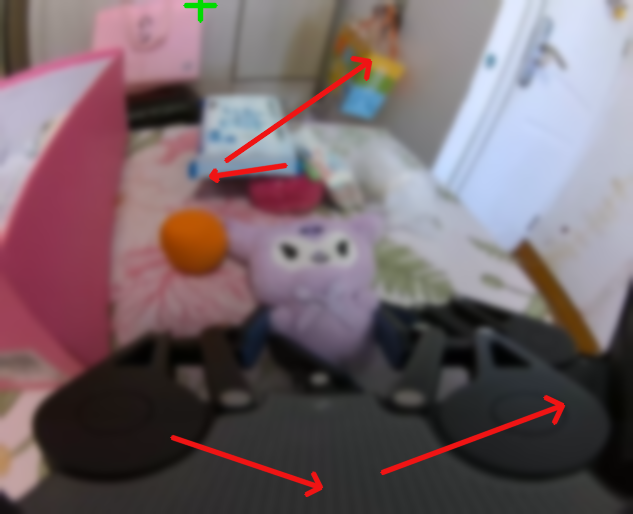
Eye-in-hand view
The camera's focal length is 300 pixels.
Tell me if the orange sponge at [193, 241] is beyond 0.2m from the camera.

No

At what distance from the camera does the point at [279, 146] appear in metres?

0.214

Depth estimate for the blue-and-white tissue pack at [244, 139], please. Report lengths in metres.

0.211

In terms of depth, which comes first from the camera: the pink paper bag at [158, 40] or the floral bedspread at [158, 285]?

floral bedspread

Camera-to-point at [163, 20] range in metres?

0.533

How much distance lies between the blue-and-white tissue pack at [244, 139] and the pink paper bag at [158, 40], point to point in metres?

0.682

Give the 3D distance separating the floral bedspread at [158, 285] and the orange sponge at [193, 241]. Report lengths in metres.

0.044

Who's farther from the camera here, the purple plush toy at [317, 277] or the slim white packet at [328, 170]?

slim white packet

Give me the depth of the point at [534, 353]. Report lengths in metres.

0.106

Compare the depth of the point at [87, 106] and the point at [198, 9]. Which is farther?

point at [198, 9]

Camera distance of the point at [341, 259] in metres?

0.161

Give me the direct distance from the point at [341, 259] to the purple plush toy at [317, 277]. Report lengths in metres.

0.019

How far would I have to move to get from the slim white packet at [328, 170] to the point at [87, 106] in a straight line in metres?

0.184

